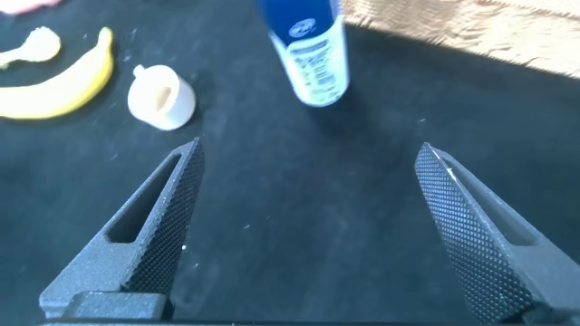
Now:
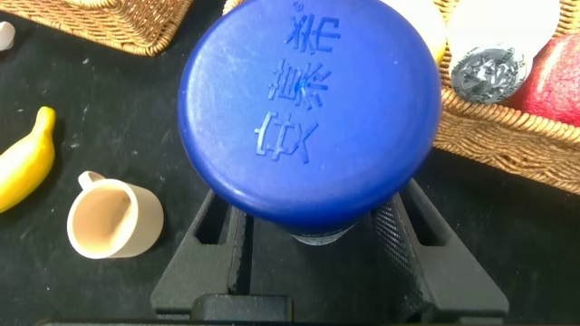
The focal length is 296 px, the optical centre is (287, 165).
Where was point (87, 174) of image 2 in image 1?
[140, 66]
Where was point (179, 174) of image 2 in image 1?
[206, 71]
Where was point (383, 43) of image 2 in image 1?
out of view
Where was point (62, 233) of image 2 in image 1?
[123, 117]
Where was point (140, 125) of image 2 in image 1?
[175, 39]
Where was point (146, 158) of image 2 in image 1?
[181, 62]
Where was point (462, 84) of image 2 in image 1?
out of view
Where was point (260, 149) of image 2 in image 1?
out of view
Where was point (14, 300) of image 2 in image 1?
[92, 165]
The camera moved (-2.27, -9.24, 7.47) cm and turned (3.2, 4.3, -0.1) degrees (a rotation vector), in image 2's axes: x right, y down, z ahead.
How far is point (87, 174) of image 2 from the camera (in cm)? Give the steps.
In image 1: (140, 66)
Lens distortion: small
Corrected for the turn = (140, 66) rotated by (-3.2, -4.3, 0.1) degrees = (114, 80)
Disparity in y = 80 - 174 = -94 px
Pixels from centre = 80 - 165 = -85 px
Depth = (focal length · move down - pixels from centre · move ahead) / disparity = (296 · (-9.24) - (-85) · 7.47) / (-94) = (-2735.04 - (-634.95)) / (-94) = -2100.09 / (-94) = 22.3 cm
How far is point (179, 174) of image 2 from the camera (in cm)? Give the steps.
In image 1: (206, 71)
Lens distortion: small
Corrected for the turn = (206, 71) rotated by (-3.2, -4.3, 0.1) degrees = (183, 87)
Disparity in y = 87 - 174 = -87 px
Pixels from centre = 87 - 165 = -78 px
Depth = (focal length · move down - pixels from centre · move ahead) / disparity = (296 · (-9.24) - (-78) · 7.47) / (-87) = (-2735.04 - (-582.66)) / (-87) = -2152.38 / (-87) = 24.7 cm
